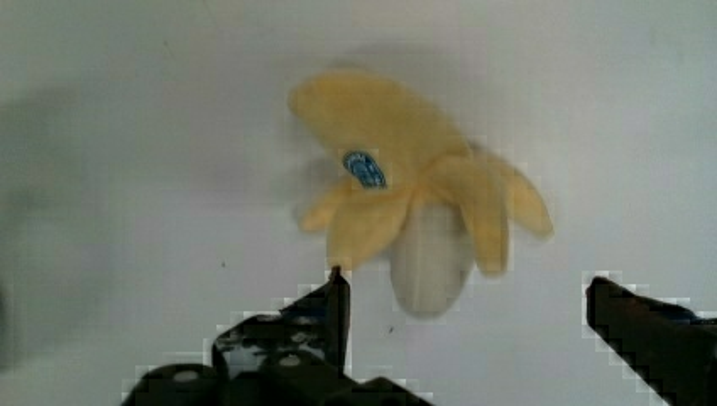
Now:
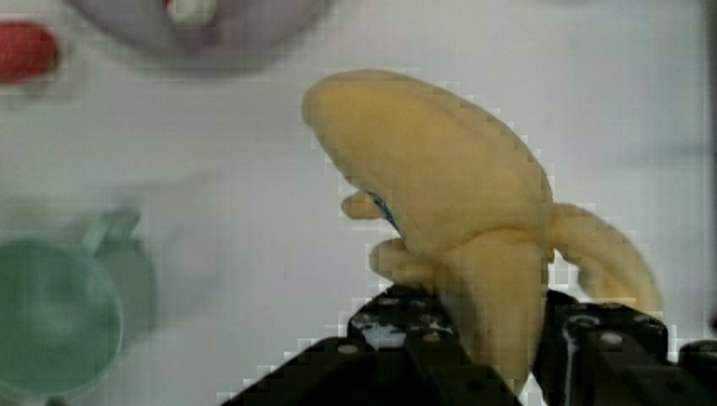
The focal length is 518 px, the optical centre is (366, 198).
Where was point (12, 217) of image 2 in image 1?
out of view
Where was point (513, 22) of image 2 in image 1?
out of view
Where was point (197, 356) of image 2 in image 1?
out of view
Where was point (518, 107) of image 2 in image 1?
[632, 121]
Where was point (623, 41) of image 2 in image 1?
out of view
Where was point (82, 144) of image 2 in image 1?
out of view
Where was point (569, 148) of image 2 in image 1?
out of view
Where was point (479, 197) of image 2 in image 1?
moved
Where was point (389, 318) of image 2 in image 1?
on the gripper
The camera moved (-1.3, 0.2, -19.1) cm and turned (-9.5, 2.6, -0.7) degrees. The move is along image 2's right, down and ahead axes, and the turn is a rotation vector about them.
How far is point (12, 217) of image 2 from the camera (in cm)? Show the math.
Match in image 1: out of view, so can't triangulate
Estimated depth ≈ 41.5 cm
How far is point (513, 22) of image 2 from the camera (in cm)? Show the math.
Match in image 1: out of view, so can't triangulate
Estimated depth ≈ 42.5 cm
